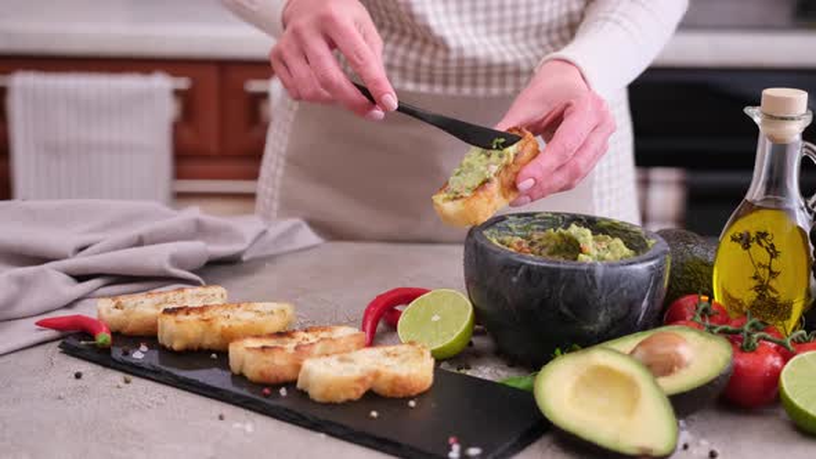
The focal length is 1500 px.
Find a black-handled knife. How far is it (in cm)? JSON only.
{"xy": [455, 126], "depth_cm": 117.8}
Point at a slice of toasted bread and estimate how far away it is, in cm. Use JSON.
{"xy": [368, 373], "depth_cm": 100.4}
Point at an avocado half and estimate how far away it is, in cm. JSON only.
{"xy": [692, 375], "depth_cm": 97.5}
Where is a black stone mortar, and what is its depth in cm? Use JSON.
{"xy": [562, 288], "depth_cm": 104.6}
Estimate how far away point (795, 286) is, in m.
1.08
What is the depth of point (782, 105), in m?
1.05
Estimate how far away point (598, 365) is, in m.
0.97
